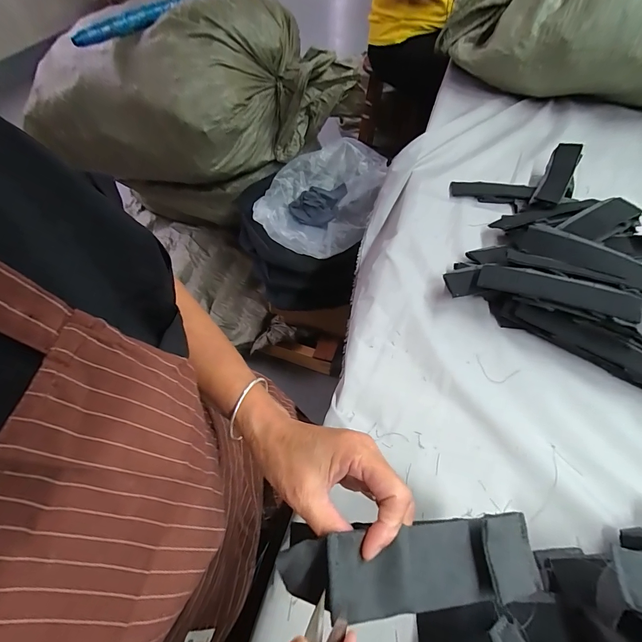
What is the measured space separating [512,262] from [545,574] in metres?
0.363

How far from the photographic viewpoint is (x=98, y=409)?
0.598ft

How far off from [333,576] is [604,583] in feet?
0.812

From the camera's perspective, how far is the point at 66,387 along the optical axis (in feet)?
0.565

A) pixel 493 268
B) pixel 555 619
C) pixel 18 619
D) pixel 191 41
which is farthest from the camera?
pixel 191 41

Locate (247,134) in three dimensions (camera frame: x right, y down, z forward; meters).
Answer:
(-0.223, -0.567, 1.073)

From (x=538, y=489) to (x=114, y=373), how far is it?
1.355ft

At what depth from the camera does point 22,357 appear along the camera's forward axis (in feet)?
0.527

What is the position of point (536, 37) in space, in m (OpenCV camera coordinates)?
(0.471, -0.618, 0.770)

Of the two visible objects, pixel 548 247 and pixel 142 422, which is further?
pixel 548 247

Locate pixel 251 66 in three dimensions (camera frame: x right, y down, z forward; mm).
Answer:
(-204, -746, 1035)

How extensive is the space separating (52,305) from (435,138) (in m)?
0.827

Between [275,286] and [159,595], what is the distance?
32.02 inches

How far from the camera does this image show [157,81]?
2.945 feet

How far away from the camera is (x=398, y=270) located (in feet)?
1.828

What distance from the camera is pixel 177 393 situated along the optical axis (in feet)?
0.752

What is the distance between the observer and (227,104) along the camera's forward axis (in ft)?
3.141

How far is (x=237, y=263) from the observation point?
4.805 feet

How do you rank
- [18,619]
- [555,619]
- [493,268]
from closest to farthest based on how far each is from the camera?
[18,619] < [555,619] < [493,268]

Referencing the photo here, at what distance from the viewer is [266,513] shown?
1.339ft

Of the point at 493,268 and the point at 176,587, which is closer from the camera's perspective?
the point at 176,587

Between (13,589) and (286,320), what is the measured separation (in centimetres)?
109.5

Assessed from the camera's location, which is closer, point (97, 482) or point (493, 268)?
point (97, 482)
